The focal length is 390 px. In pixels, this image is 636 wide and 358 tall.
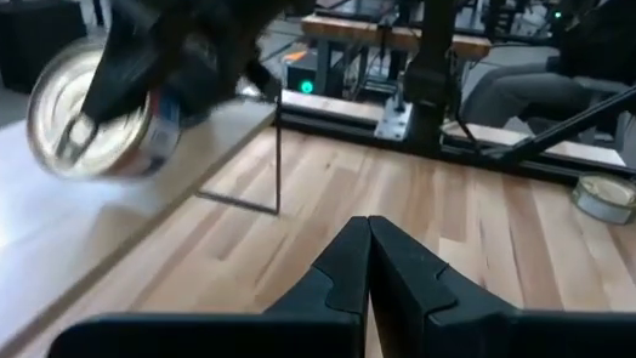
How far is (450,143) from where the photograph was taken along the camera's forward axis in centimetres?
67.5

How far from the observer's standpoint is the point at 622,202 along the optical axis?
514mm

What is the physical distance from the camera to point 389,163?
0.642m

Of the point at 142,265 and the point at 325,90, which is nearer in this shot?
the point at 142,265

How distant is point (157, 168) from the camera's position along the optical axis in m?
0.292

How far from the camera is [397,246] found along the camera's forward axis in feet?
0.273

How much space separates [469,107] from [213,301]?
1.992m

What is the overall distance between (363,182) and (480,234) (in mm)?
179

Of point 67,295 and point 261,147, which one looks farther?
point 261,147

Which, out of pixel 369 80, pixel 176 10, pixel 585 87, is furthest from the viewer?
pixel 369 80

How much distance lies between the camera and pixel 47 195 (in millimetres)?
277

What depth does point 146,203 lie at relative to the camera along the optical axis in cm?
27.7

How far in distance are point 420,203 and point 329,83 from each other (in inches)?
60.83

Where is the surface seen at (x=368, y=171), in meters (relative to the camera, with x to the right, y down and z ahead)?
(0.080, -0.012, 0.616)

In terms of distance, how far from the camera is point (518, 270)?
44.6cm

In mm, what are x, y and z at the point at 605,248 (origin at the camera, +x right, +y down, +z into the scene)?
(365, 88, 482)

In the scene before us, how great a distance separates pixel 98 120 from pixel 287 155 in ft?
1.358

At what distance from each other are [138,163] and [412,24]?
1626 millimetres

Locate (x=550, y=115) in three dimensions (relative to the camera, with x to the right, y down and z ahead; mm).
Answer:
(1106, -300, 1802)

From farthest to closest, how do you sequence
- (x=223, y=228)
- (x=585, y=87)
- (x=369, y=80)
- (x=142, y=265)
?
1. (x=369, y=80)
2. (x=585, y=87)
3. (x=223, y=228)
4. (x=142, y=265)

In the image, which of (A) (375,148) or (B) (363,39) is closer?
(A) (375,148)

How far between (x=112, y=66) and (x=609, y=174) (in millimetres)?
715

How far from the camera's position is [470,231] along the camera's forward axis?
50.3cm
